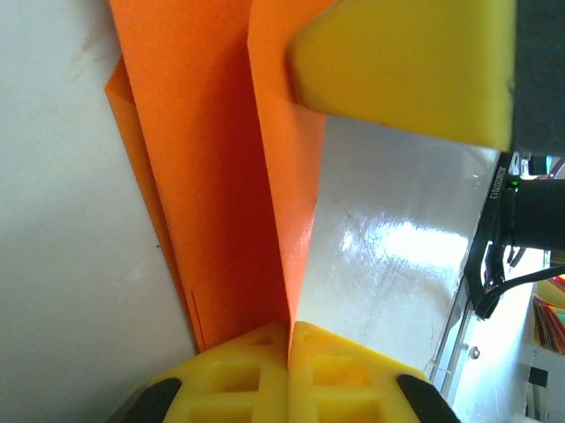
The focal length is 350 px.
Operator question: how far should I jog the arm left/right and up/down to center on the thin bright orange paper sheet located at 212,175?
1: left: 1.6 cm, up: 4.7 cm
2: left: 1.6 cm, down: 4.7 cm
1: left: 1.6 cm, up: 4.7 cm
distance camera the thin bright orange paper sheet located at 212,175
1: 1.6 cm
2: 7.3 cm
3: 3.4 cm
2: 7.3 cm
